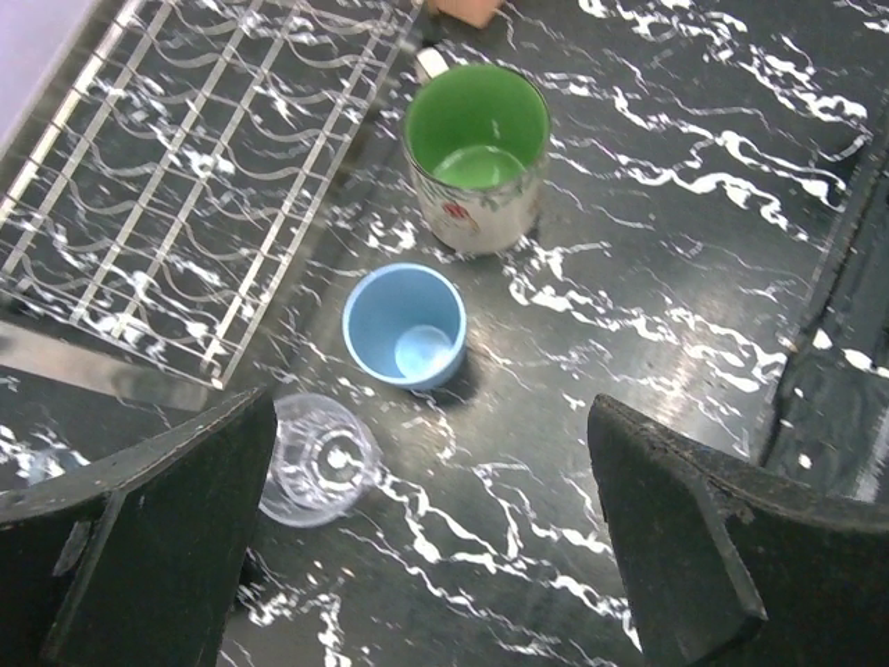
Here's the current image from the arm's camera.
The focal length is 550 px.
Measuring distance in pixels from the image's bottom edge, which of the blue cup or the mug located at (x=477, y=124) is farther?
The mug.

If the items were numbered upward starting from the bottom of the picture, which of the mug or the blue cup gets the smaller number?
The blue cup.

